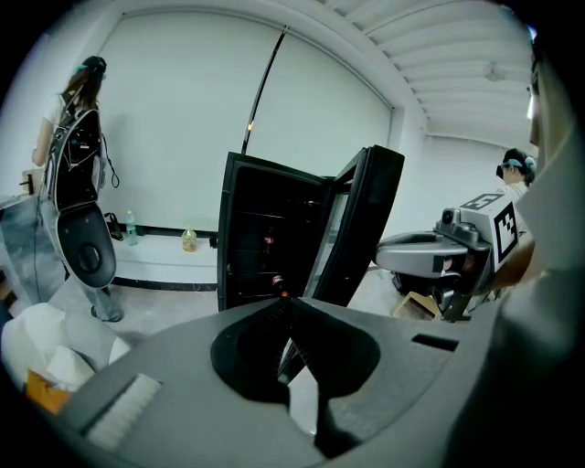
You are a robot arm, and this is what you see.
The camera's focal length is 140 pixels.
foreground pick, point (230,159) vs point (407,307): point (230,159)
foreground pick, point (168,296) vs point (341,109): point (168,296)
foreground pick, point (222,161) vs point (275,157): point (222,161)
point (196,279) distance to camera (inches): 37.7
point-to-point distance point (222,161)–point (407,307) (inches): 100.4
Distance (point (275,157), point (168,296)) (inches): 57.5
